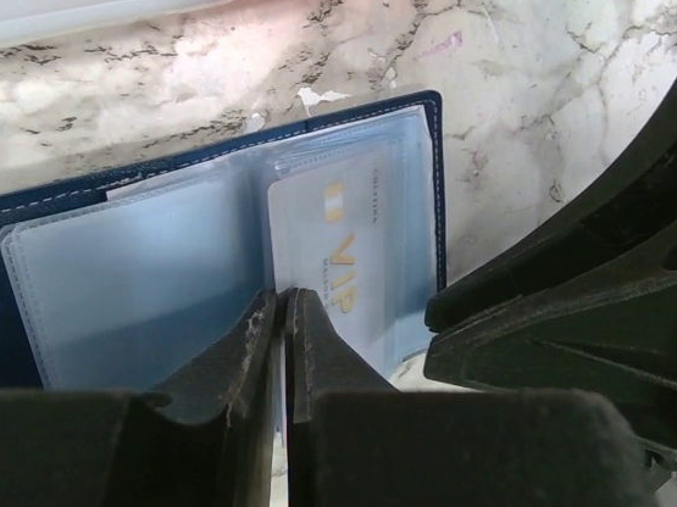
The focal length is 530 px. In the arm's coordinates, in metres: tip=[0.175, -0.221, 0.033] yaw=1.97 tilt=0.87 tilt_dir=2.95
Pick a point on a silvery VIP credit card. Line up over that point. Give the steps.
Silvery VIP credit card: pixel (328, 202)
Going straight down, the gripper lands at: (249, 281)
Offset right in the image: about 0.018 m
Offset up in the image: about 0.026 m
Image right, in the arm's axes = (cos(yaw), sin(yaw)) = (cos(1.97), sin(1.97)) = (-0.389, 0.921)
Image up, in the arm's axes = (-sin(yaw), cos(yaw)) = (-0.921, -0.389)
Move = offset right * image right + offset up * image up = 0.018 * (-0.389, 0.921) + 0.026 * (-0.921, -0.389) = (-0.031, 0.006) m
Target = tip + move = (0.175, -0.221) + (-0.031, 0.006) = (0.144, -0.215) m
Distance to move = sqrt((-0.031)^2 + 0.006^2) = 0.032 m
Lined up already (within 0.02 m)? 0.032 >= 0.02, so no
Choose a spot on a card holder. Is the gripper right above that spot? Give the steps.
Card holder: pixel (62, 228)
Going straight down, the gripper lands at: (249, 281)
Offset right in the image: about -0.055 m
Offset up in the image: about 0.024 m
Image right, in the arm's axes = (cos(yaw), sin(yaw)) = (cos(1.97), sin(1.97)) = (-0.389, 0.921)
Image up, in the arm's axes = (-sin(yaw), cos(yaw)) = (-0.921, -0.389)
Move = offset right * image right + offset up * image up = -0.055 * (-0.389, 0.921) + 0.024 * (-0.921, -0.389) = (-0.001, -0.060) m
Target = tip + move = (0.175, -0.221) + (-0.001, -0.060) = (0.174, -0.281) m
Distance to move = sqrt((-0.001)^2 + (-0.060)^2) = 0.060 m
Lined up (within 0.02 m)? 0.060 >= 0.02, so no
